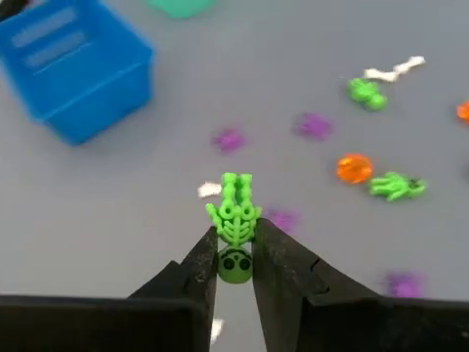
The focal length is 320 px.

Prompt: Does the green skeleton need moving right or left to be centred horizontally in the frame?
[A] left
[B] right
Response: A

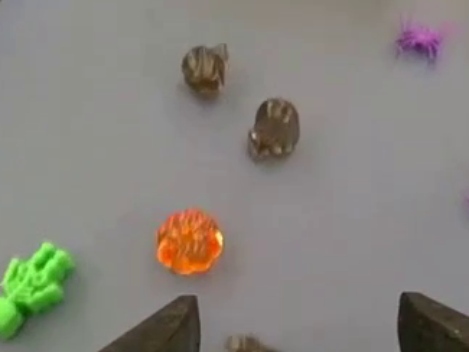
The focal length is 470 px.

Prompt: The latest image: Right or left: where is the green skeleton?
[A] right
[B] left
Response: B

